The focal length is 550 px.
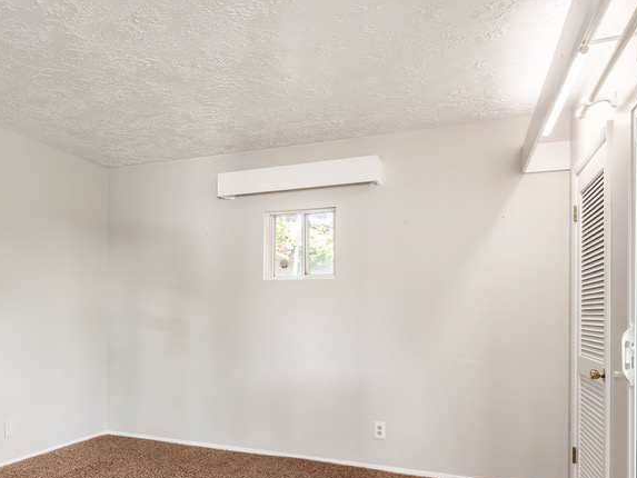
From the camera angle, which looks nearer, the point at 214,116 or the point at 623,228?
the point at 623,228

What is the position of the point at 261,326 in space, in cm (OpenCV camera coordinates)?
(-49, 72, 448)

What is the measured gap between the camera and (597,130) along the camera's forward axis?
3.21 m

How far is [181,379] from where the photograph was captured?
4528 mm

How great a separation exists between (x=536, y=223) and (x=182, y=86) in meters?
2.47

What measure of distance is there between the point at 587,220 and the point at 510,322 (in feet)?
2.95

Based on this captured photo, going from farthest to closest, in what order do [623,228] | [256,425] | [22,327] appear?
[256,425] → [22,327] → [623,228]

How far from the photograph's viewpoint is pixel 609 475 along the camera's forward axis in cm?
271

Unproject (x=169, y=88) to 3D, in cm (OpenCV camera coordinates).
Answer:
(-93, -91, 332)

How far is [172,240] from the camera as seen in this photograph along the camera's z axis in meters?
4.70

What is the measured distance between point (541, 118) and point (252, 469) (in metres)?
2.77

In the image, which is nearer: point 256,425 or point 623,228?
point 623,228

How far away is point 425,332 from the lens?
419cm

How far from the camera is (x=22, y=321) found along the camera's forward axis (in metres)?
3.70

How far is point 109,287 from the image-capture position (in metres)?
4.75

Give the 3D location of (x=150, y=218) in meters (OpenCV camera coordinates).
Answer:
(-1.53, -0.19, 4.77)

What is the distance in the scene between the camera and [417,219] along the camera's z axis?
431 centimetres

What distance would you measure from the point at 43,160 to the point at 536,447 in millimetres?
4105

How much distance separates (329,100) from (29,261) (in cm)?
245

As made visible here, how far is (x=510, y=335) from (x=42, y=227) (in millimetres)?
3491

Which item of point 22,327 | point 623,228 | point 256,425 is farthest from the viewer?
point 256,425

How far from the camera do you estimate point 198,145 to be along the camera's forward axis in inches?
176
